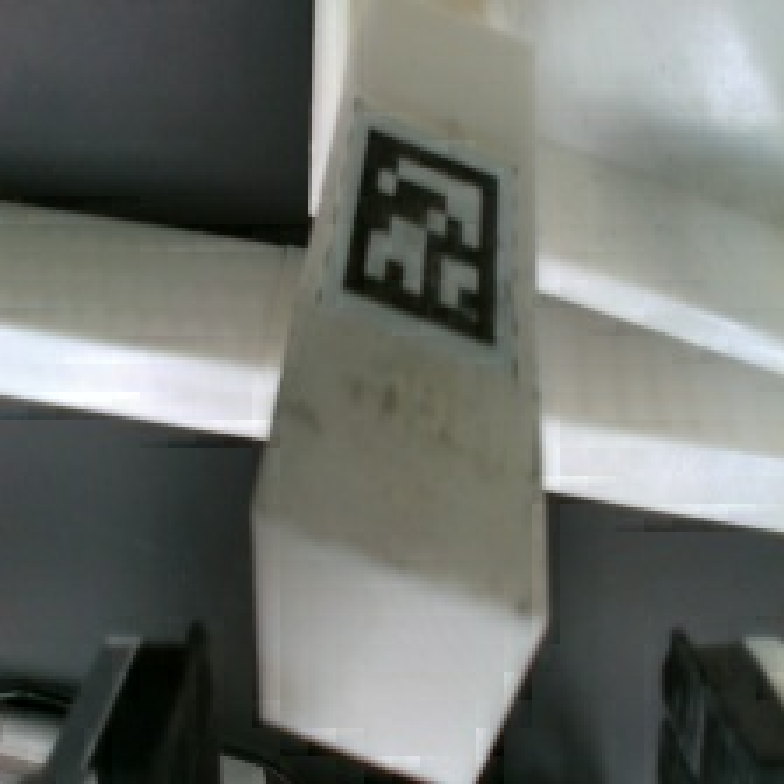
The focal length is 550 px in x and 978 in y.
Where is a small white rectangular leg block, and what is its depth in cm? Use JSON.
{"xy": [397, 519], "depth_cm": 5.5}
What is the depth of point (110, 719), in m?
0.07
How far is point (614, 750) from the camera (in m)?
0.33
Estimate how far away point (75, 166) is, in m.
0.17
